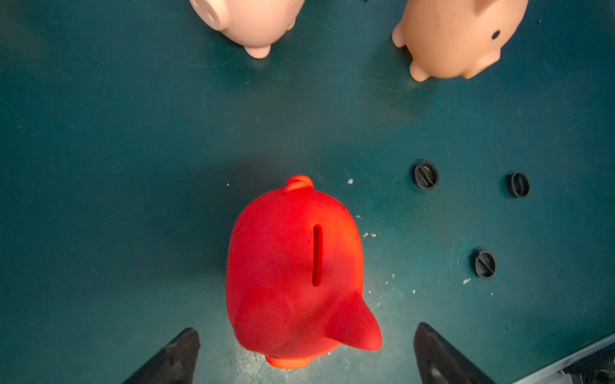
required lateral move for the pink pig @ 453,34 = right
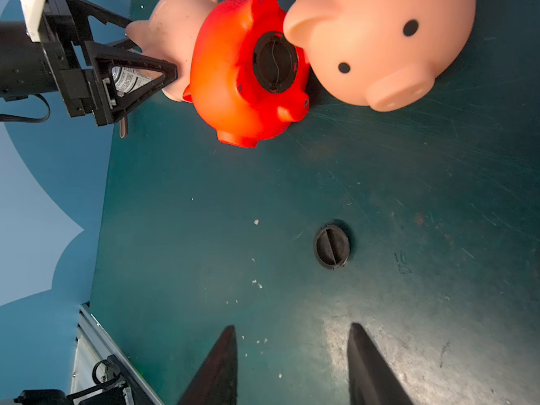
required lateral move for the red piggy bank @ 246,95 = left
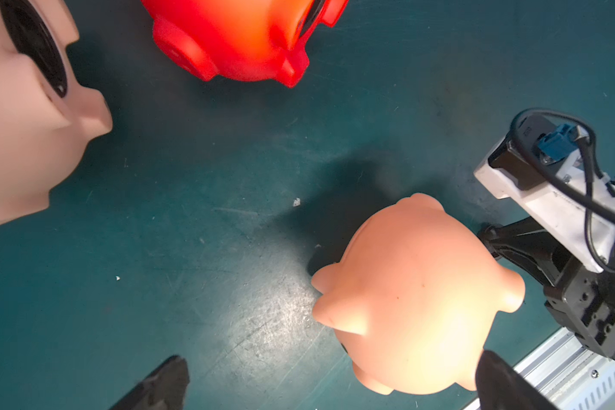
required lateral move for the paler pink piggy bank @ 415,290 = right
